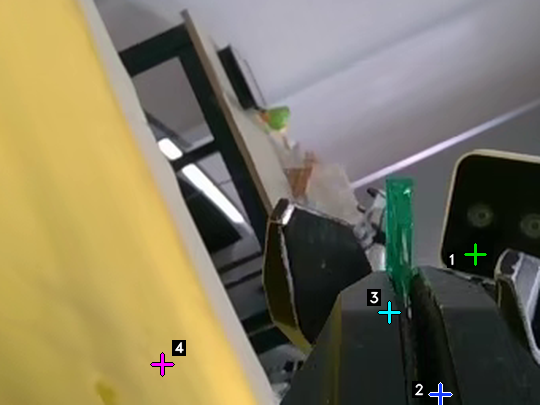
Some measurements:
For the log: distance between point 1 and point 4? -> 10.7 inches
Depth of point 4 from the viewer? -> 16.8 inches
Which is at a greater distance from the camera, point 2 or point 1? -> point 1
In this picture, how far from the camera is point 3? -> 3.0 inches
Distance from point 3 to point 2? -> 0.5 inches
